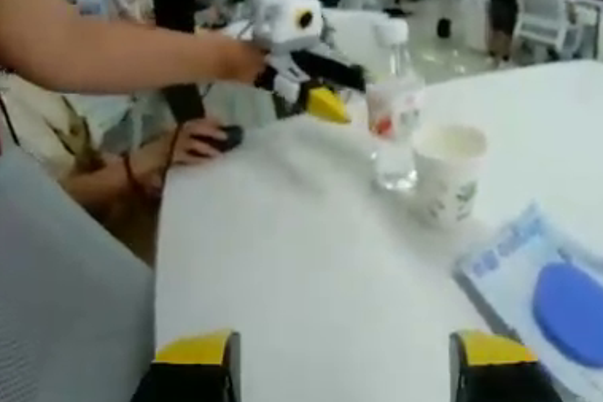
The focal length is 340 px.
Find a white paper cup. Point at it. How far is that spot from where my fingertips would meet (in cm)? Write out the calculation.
Where the fingertips would meet: at (369, 326), depth ~ 12.8 cm
White paper cup: at (449, 148), depth ~ 30.1 cm
Ahead = object depth - fingertip depth = 30.1 - 12.8 = 17.3 cm
Right of the fingertips ~ 8.9 cm
Down from the fingertips ~ -9.3 cm
Distance = sqrt(ahead**2 + right**2 + down**2) = sqrt(17.3**2 + 8.9**2 + (-9.3)**2) = 21.6 cm
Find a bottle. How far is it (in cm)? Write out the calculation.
Position in the image: (392, 96)
Opposite edges: (369, 102), (421, 107)
Apparent size = sqrt((421 - 369)**2 + (107 - 102)**2) = 52 px
Real size ~ 5.2 cm
Depth = focal length * real size / apparent size = 340 * 5.2 / 52 = 34.0 cm
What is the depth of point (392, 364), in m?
0.203
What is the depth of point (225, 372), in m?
0.081
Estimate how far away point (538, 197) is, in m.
0.323
